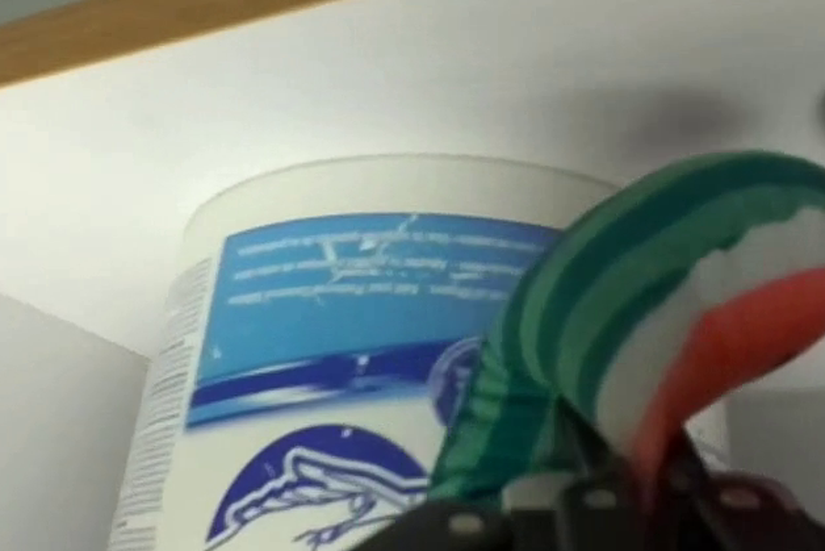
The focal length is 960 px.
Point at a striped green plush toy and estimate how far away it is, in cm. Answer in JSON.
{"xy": [710, 270], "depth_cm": 14.2}
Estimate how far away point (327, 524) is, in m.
0.200
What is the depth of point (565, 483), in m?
0.141
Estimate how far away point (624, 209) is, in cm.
15.8
